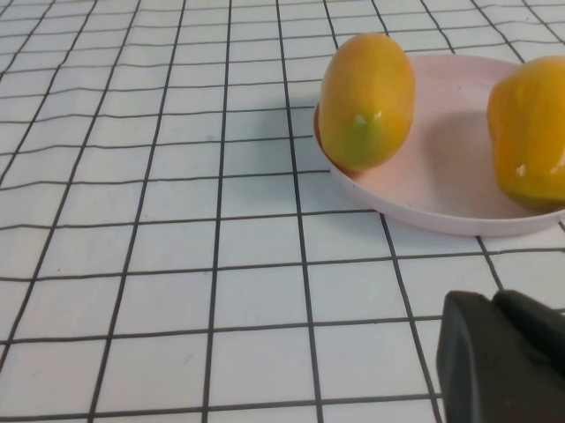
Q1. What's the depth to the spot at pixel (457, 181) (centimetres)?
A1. 32.3 cm.

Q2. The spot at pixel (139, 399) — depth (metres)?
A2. 0.236 m.

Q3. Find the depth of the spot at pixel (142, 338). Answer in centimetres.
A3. 25.9 cm.

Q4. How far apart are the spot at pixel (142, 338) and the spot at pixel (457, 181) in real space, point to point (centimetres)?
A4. 20.2 cm.

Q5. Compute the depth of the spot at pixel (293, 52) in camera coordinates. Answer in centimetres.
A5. 46.9 cm.

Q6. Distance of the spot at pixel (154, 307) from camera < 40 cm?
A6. Yep.

